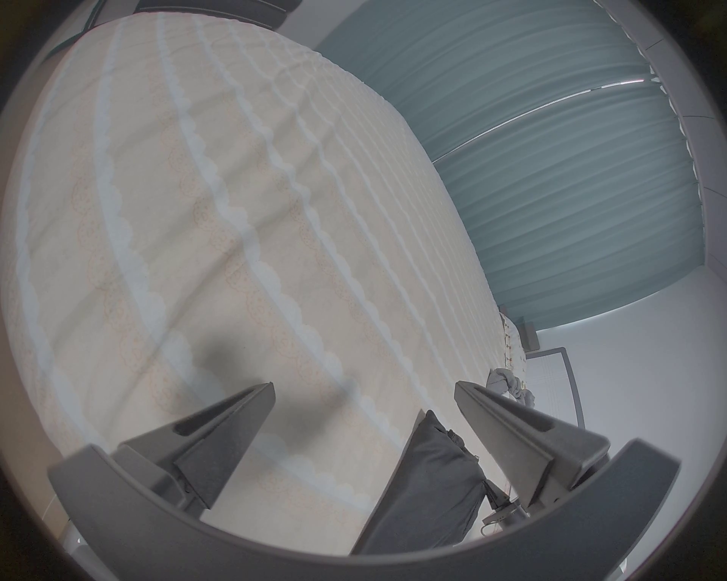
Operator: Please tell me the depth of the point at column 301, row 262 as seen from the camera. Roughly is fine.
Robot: 161 mm
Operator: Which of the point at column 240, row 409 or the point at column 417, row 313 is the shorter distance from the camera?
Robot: The point at column 240, row 409
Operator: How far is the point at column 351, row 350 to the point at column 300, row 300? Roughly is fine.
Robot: 65 mm
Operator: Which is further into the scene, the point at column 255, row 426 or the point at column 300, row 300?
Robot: The point at column 300, row 300
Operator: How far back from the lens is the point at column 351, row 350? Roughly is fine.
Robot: 175 mm
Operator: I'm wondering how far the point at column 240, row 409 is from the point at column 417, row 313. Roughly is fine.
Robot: 257 mm
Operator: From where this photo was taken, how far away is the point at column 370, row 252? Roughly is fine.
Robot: 238 mm
